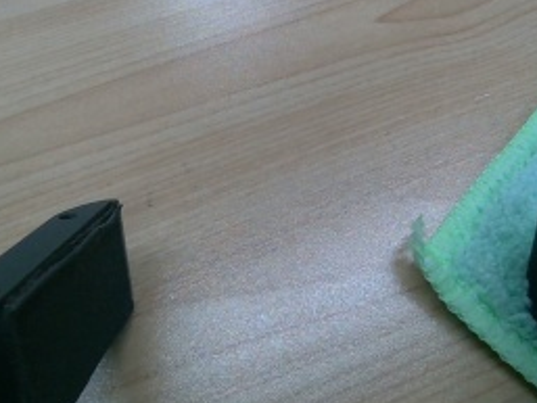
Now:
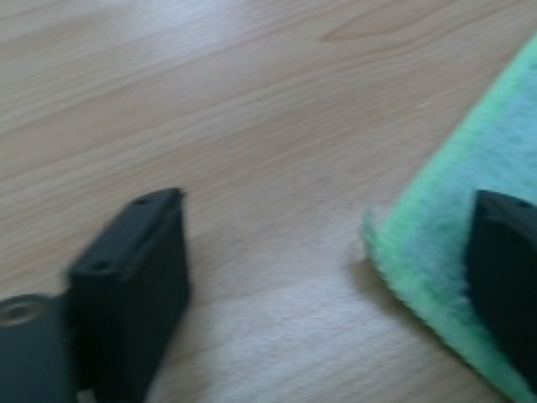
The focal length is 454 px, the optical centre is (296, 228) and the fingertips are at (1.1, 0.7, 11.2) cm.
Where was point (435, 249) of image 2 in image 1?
[494, 260]
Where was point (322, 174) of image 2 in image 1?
[373, 164]
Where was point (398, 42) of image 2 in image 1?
[458, 27]
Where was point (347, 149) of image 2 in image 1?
[401, 139]
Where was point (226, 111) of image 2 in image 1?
[273, 93]
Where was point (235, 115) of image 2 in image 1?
[282, 97]
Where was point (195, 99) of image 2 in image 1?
[233, 80]
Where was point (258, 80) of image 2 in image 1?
[307, 61]
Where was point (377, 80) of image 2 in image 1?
[435, 67]
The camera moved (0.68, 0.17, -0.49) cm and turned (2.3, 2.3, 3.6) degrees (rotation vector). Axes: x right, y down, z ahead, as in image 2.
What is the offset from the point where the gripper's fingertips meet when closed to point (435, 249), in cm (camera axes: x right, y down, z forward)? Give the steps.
In image 1: (494, 260)
Lens distortion: small
Corrected for the turn = (494, 260) rotated by (-2.3, -2.3, -3.6) degrees = (475, 266)
Disparity in x = 475 - 435 = 40 px
Pixels from centre = 475 - 296 = 179 px
Depth = (focal length × move right - pixels from centre × move ahead) / disparity = (454 × 0.68 - 179 × (-0.49)) / 40 = (308.72 - (-87.71)) / 40 = 396.43 / 40 = 9.9 cm
Right of the camera = (x - centre x) × depth / focal length = (435 - 296) × 9.9 / 454 = 3.0 cm
Down from the camera = (y - centre y) × depth / focal length = (249 - 228) × 9.9 / 454 = 0.5 cm
From the fingertips = (right, down, depth) - fingertips = (3.0, 0.5, 9.9) - (1.1, 0.7, 11.2) = (1.9, -0.2, -1.3) cm
If I closed now, would that point be between the fingertips? yes
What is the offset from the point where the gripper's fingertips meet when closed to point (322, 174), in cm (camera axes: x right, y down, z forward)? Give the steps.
In image 1: (373, 164)
Lens distortion: small
Corrected for the turn = (373, 164) rotated by (-2.3, -2.3, -3.6) degrees = (350, 179)
Disparity in x = 350 - 322 = 28 px
Pixels from centre = 350 - 296 = 54 px
Depth = (focal length × move right - pixels from centre × move ahead) / disparity = (454 × 0.68 - 54 × (-0.49)) / 28 = (308.72 - (-26.46)) / 28 = 335.18 / 28 = 12.0 cm
Right of the camera = (x - centre x) × depth / focal length = (322 - 296) × 12.0 / 454 = 0.7 cm
Down from the camera = (y - centre y) × depth / focal length = (174 - 228) × 12.0 / 454 = -1.4 cm
From the fingertips = (right, down, depth) - fingertips = (0.7, -1.4, 12.0) - (1.1, 0.7, 11.2) = (-0.4, -2.1, 0.8) cm
If I closed now, would that point be between the fingertips? maybe
